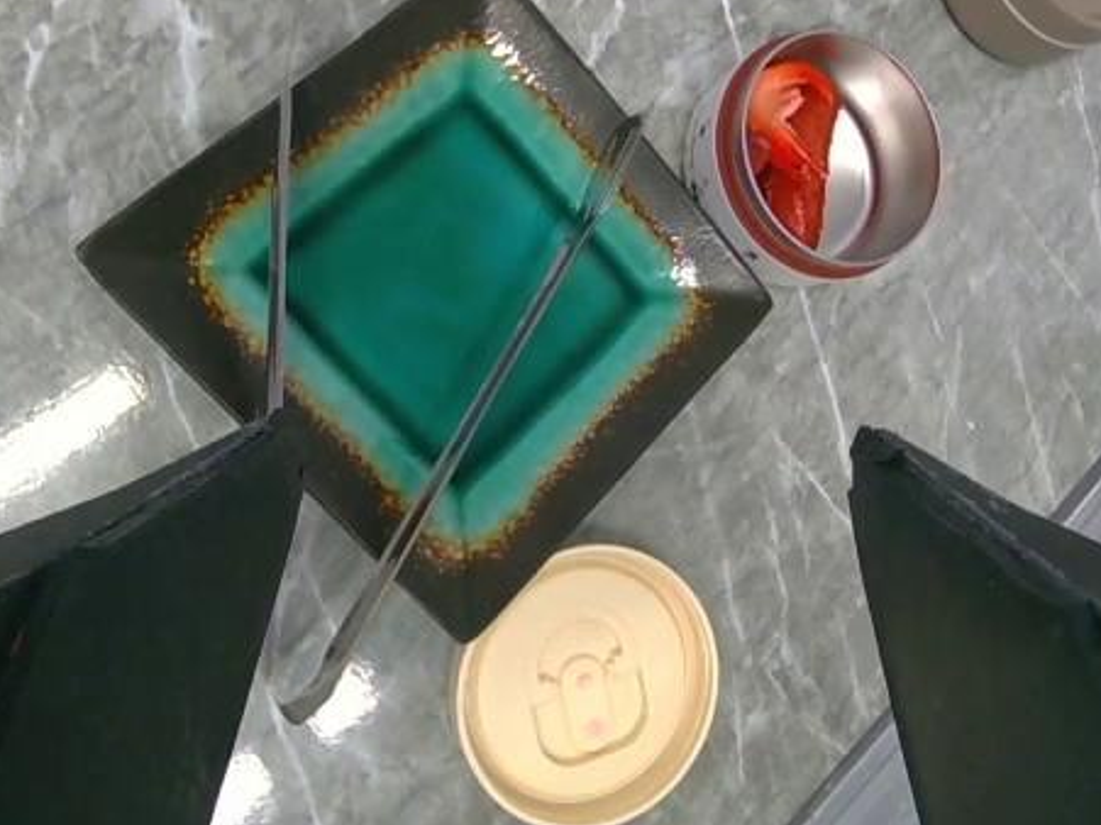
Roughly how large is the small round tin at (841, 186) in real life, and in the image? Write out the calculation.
Actual size: about 11.9 cm
Edges: (740, 64), (898, 254)
Size in the image = sqrt((898 - 740)^2 + (254 - 64)^2) = 247 px
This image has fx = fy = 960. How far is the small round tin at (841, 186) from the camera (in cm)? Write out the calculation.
Depth = focal length * actual size / size in the image = 960 * 11.9 / 247 = 46.3 cm
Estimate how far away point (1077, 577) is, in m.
0.09
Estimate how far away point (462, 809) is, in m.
0.39
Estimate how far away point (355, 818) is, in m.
0.38
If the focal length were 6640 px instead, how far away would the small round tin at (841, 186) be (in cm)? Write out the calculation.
Depth = focal length * actual size / size in the image = 6640 * 11.9 / 247 = 319.9 cm
